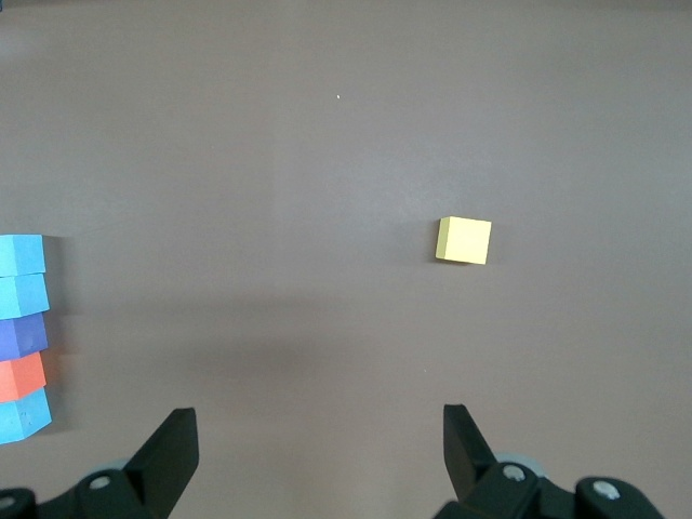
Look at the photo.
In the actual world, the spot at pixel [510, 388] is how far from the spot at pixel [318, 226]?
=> Around 0.405 m.
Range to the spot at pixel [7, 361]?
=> Around 0.591 m.
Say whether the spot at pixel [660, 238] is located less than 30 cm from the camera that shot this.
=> No.
